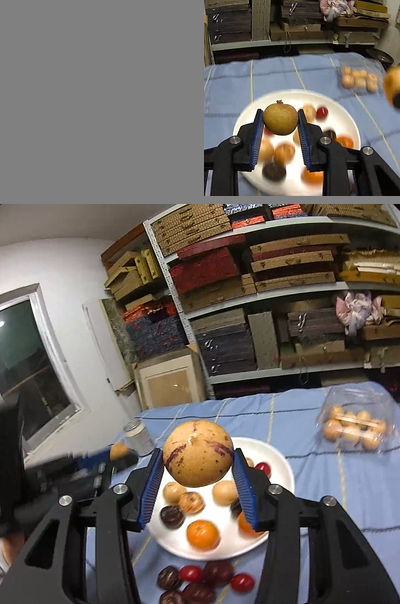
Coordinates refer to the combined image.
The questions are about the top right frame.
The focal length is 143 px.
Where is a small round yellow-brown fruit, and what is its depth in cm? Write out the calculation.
Pixel: (280, 121)
Opposite edges: (264, 110), (296, 127)
Apparent size = √((296 - 264)² + (127 - 110)²) = 36 px
Real size ≈ 2.9 cm
Distance = focal length · real size / apparent size = 143 · 2.9 / 36 = 11.5 cm
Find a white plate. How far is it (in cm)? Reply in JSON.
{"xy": [348, 121], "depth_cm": 28.6}
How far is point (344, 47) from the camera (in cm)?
137.5
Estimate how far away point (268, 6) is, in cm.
112.4
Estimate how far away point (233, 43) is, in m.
1.23
